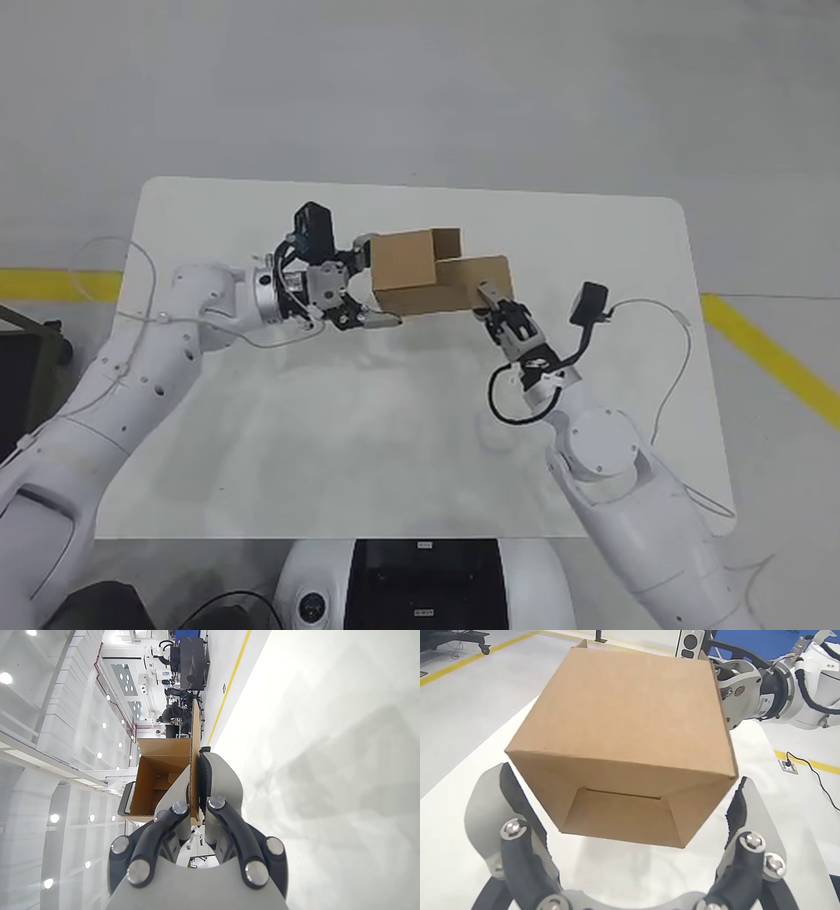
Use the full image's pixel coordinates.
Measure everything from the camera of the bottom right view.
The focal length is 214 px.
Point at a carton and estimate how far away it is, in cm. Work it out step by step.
Location: (628, 722)
Opposite edges: (517, 731), (735, 759)
Size in the image = √((735 − 517)² + (759 − 731)²) = 220 px
Real size ≈ 8.2 cm
Distance from the camera = focal length × real size ÷ size in the image = 214 × 8.2 ÷ 220 = 8.0 cm
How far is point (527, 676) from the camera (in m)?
1.854
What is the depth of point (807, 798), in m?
1.339
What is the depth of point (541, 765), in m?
0.080
